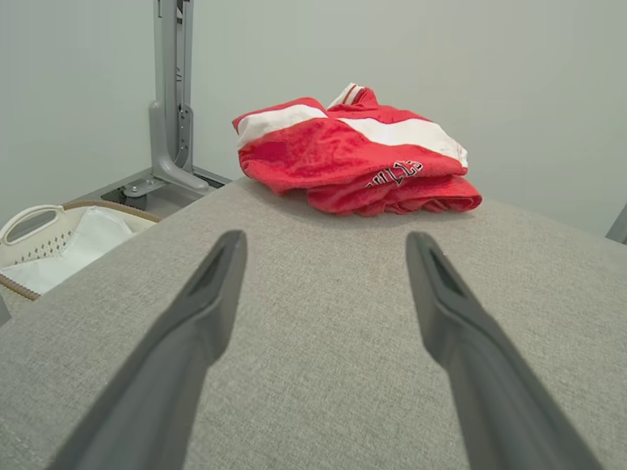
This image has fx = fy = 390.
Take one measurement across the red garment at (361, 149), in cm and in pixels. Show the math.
Physical span ≈ 23.8 cm
Opposite edges: (239, 155), (460, 145)
Span in pixels = √((460 − 239)² + (155 − 145)²) = 221 px
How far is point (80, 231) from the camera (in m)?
0.718
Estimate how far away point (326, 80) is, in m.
0.826
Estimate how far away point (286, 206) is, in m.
0.397
